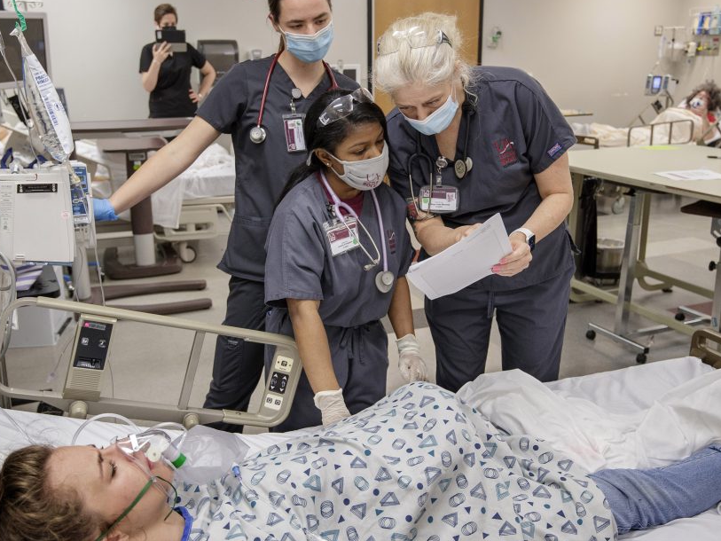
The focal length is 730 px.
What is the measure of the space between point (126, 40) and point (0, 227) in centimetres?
535

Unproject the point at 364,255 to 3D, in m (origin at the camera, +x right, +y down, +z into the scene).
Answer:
(0.01, -0.04, 1.78)

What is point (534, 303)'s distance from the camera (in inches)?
79.8

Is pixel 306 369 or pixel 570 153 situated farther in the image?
pixel 570 153

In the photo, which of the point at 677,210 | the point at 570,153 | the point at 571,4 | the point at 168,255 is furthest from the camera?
the point at 571,4

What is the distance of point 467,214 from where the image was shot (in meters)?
1.98

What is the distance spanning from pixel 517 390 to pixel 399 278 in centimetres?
43

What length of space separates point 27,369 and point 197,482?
198 cm

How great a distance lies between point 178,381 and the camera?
3.18 metres

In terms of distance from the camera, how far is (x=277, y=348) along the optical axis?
5.86 feet

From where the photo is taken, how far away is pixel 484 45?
768 centimetres

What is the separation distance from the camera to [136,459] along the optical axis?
1.43 metres

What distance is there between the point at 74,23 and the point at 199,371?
4291 mm

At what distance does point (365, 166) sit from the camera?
5.54 feet

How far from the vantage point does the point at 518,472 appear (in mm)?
1581

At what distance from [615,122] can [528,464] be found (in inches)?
300

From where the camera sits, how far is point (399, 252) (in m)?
1.86

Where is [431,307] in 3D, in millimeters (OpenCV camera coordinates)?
(204, 106, 2094)

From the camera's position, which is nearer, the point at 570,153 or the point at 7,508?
the point at 7,508

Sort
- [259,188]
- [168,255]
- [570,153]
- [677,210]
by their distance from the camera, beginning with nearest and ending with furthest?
[259,188] → [570,153] → [168,255] → [677,210]

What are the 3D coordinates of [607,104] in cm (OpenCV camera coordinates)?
(285, -192, 837)

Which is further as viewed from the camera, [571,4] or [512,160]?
[571,4]

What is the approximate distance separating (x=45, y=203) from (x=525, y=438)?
47.4 inches
